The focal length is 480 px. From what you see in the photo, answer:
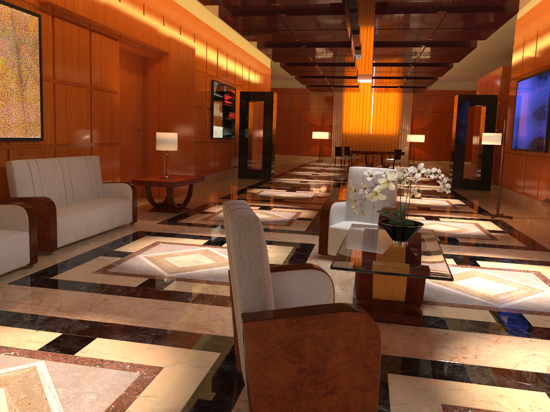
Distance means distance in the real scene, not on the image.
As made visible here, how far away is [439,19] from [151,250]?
598 centimetres

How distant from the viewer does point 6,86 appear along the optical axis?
198 inches

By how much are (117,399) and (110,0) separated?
19.7ft

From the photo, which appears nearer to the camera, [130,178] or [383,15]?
[383,15]

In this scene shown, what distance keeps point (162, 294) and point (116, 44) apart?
486 cm

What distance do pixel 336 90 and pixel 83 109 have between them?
610 inches

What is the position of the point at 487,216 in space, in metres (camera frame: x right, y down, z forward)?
(3.66, 0.52, 8.19)

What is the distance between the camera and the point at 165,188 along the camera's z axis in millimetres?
9105

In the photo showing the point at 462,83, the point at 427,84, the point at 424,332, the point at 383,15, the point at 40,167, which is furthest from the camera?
the point at 462,83

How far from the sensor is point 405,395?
241 cm

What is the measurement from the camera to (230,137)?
1332 cm

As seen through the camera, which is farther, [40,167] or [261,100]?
[261,100]

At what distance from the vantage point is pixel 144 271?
14.4 feet

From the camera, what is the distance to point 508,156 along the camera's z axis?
10.5 metres

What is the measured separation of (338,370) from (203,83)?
391 inches

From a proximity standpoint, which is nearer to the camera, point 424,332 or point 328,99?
point 424,332

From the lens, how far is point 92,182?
6155 mm

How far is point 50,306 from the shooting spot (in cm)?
345

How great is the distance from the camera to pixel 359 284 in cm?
342

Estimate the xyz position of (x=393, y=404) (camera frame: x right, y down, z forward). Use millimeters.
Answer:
(581, 1061, 2323)

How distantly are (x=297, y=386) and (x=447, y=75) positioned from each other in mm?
21772

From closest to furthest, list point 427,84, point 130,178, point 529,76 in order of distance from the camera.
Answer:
1. point 130,178
2. point 529,76
3. point 427,84

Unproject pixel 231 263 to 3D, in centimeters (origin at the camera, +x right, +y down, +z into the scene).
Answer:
(-20, 35, 217)
